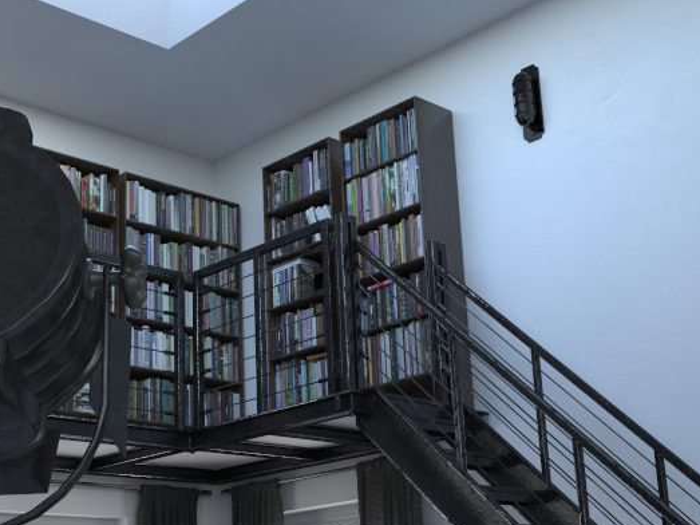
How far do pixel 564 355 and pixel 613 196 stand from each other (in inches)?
30.1

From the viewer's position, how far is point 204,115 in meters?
7.08

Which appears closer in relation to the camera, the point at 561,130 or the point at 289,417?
the point at 289,417

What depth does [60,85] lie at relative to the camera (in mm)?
6614

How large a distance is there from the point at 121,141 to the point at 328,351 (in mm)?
2635

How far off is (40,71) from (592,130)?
9.72 ft

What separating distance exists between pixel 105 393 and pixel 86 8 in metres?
4.94

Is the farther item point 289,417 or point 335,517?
point 335,517

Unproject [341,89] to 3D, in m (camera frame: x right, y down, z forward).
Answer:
(-0.05, -0.99, 6.84)

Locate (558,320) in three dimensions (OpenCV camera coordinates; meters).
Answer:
(0.97, 0.27, 5.56)

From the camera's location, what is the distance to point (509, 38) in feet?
20.1

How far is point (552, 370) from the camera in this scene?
5531 mm

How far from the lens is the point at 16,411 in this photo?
135 cm

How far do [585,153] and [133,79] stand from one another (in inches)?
100

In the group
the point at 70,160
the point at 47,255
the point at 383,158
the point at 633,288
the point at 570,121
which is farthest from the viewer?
the point at 70,160

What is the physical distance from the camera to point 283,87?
679 cm

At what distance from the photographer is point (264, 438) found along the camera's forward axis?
6073 millimetres

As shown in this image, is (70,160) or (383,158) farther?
(70,160)

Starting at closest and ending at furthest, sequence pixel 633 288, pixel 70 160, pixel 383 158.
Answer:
pixel 633 288, pixel 383 158, pixel 70 160

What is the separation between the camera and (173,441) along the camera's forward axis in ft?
19.0

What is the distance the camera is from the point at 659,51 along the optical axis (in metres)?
5.46

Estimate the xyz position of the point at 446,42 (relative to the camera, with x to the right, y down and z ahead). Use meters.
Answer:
(0.51, -1.17, 6.39)

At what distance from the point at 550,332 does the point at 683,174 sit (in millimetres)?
940
